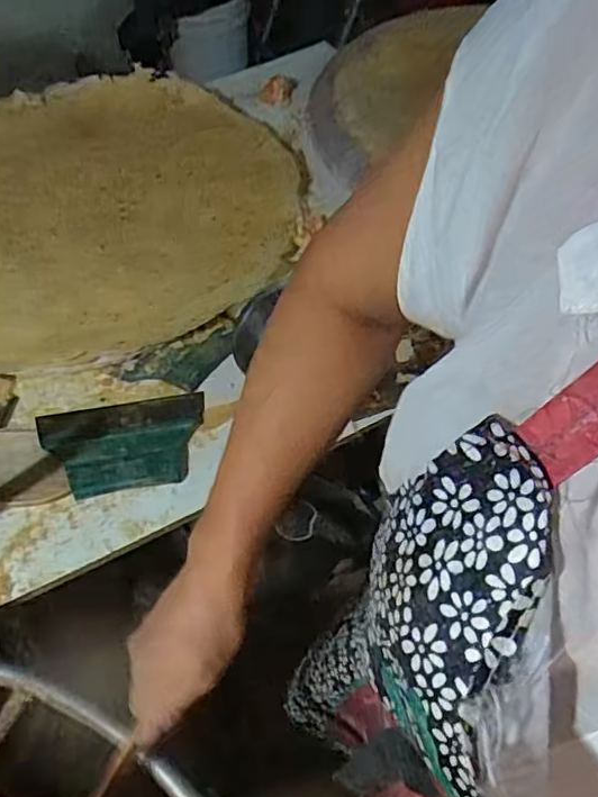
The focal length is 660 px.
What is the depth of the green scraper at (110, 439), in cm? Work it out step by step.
Opposite edges: (39, 445), (203, 419)
Actual span ≈ 19.8 cm
Span in pixels = √((203 − 39)² + (445 − 419)²) = 166 px
Distance from the camera = focal length × actual span ÷ span in pixels = 660 × 19.8 ÷ 166 = 78.7 cm
